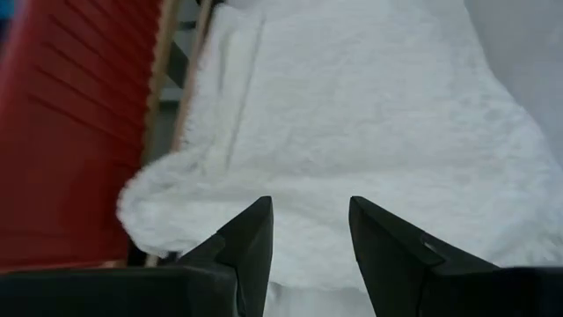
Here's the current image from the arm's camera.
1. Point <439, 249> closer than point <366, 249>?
yes
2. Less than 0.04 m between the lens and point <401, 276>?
no
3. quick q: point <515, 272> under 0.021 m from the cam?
no
